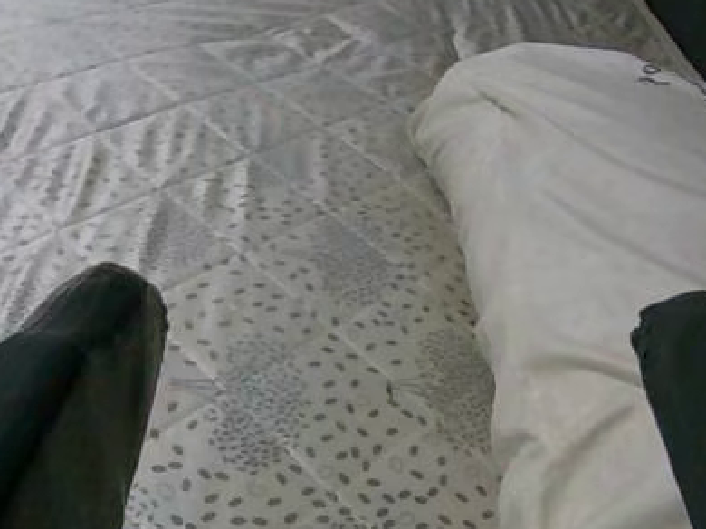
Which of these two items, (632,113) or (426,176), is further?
(426,176)

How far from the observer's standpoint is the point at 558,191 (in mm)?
512

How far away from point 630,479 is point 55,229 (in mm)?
457

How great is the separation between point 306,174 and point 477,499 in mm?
346

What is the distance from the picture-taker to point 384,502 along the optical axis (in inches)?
18.53

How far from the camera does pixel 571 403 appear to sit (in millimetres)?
405

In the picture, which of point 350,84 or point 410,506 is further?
point 350,84

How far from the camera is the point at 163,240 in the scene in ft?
1.977

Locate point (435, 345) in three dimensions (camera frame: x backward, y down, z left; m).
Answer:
(-0.579, 0.064, -0.065)

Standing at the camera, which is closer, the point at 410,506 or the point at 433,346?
the point at 410,506

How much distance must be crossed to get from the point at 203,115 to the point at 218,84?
62mm

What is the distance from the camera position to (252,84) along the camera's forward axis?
798 millimetres

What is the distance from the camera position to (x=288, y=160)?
2.339 feet

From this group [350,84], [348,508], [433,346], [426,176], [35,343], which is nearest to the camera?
[35,343]

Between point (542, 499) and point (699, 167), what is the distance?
0.276 meters

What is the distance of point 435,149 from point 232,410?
0.320 meters

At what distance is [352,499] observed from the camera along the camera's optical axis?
0.468 m

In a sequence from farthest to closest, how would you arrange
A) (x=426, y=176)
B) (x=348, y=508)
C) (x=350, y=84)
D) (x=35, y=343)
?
1. (x=350, y=84)
2. (x=426, y=176)
3. (x=348, y=508)
4. (x=35, y=343)

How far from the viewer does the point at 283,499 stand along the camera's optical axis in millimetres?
459

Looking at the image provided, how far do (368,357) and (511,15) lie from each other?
0.679 meters

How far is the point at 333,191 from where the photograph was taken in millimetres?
692

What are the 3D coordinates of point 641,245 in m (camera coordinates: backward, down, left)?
(-0.460, -0.011, -0.179)

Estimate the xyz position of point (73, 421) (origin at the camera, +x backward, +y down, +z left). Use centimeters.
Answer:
(-6.9, 1.5, 2.6)
